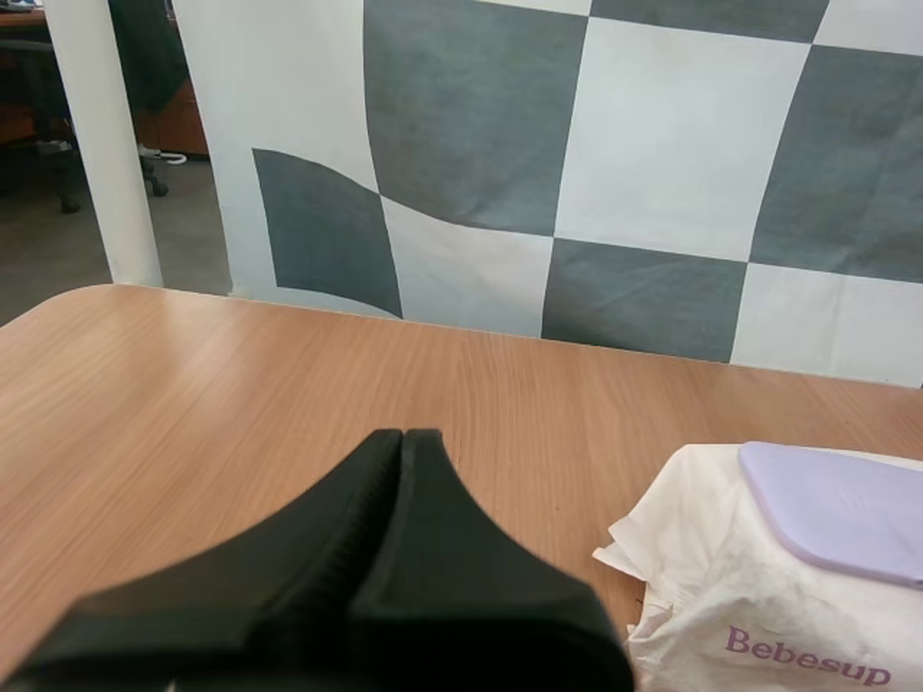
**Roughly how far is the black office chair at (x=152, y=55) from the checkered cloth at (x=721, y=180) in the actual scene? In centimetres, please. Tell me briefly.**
approx 281.3 cm

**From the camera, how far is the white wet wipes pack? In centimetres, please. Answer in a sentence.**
It's about 19.2 cm away.

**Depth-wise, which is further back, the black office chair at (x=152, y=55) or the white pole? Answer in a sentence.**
It's the black office chair.

